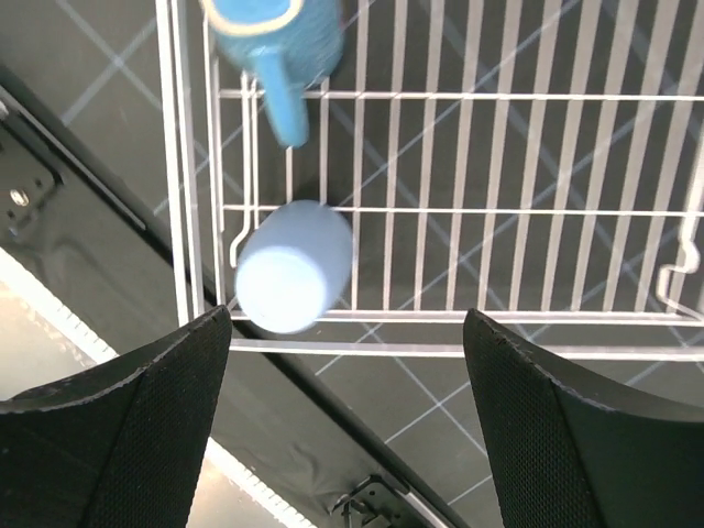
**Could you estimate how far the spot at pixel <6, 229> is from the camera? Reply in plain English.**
Its depth is about 0.38 m.

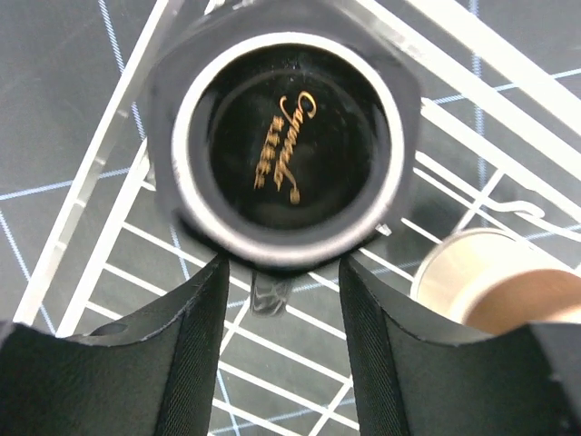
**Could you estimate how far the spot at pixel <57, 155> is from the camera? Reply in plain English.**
Its depth is about 0.22 m.

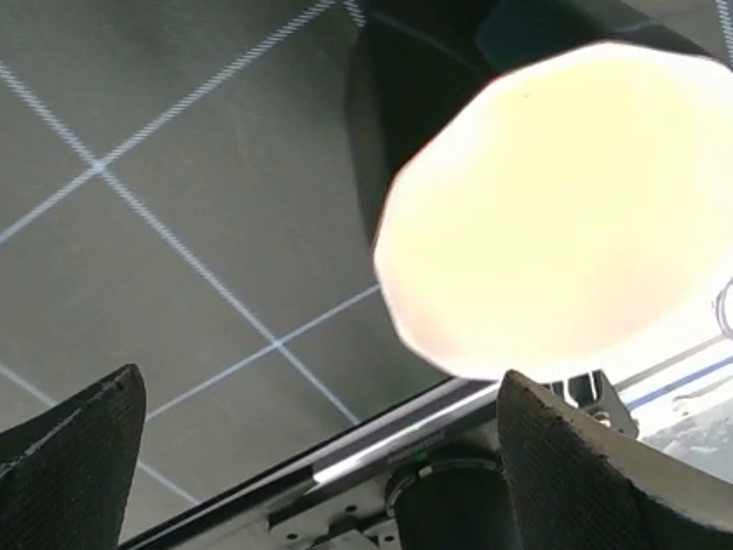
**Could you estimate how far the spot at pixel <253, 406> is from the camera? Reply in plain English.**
Its depth is about 0.32 m.

